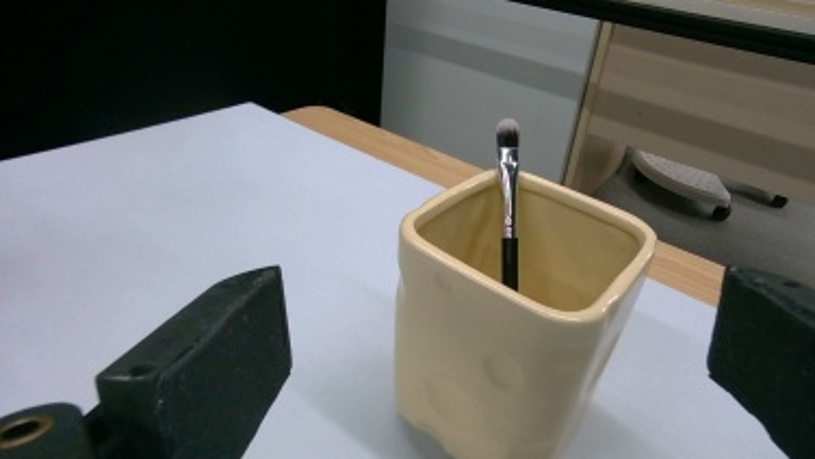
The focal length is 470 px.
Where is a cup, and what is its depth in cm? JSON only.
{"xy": [521, 343], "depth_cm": 15.0}
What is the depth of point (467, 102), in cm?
159.5
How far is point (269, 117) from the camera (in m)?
0.522
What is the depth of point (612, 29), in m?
1.238
